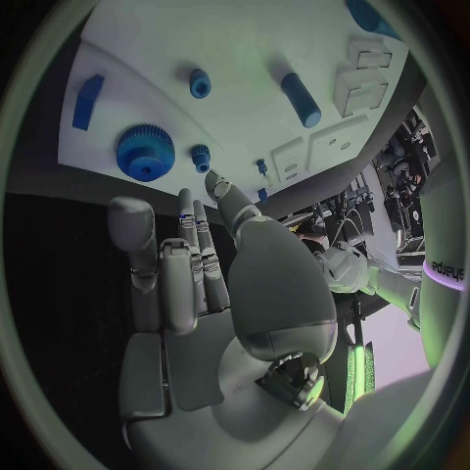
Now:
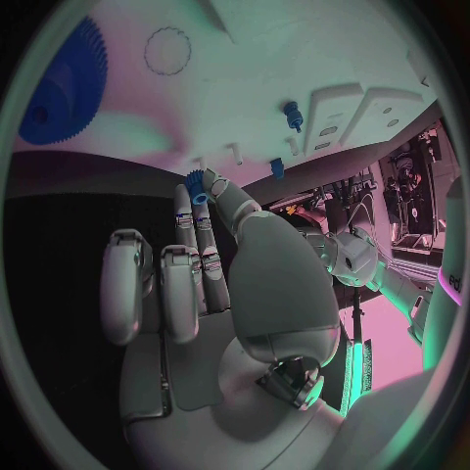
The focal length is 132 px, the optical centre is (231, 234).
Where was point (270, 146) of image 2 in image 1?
[254, 182]
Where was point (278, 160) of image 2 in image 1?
[263, 189]
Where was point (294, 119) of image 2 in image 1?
[261, 169]
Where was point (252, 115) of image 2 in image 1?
[238, 169]
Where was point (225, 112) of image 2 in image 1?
[223, 170]
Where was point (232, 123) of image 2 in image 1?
[227, 174]
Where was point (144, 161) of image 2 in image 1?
[177, 194]
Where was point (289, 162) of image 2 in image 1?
[270, 190]
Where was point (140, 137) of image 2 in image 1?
[178, 182]
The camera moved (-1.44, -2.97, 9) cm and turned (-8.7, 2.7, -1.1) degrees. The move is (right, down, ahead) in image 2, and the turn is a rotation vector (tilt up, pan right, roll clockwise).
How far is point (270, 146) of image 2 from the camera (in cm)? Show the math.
In image 1: (254, 182)
Lens distortion: too large to triangulate
Depth ≈ 15.3 cm
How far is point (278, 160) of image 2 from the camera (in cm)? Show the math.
In image 1: (263, 189)
Lens distortion: too large to triangulate
Depth ≈ 18.9 cm
